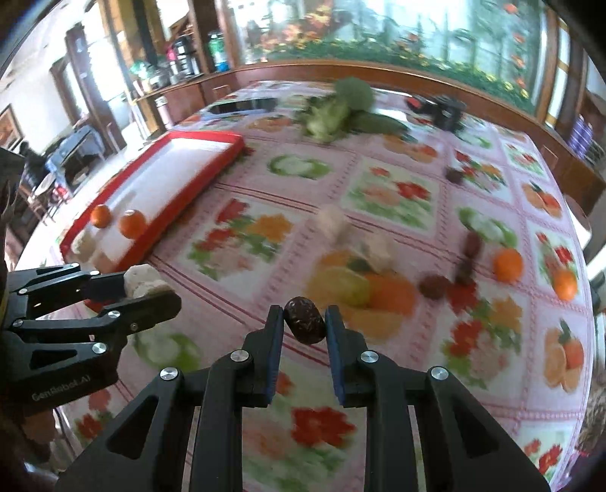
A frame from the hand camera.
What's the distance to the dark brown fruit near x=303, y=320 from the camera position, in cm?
It's about 11.3 cm away.
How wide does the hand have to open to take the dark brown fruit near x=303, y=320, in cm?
I'd say 1.7 cm.
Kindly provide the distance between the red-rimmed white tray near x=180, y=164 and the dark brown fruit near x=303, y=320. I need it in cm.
About 33.2 cm, straight-line.
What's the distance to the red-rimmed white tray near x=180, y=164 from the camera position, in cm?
The depth is 31.8 cm.
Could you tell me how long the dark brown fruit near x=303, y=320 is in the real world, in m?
around 0.026 m
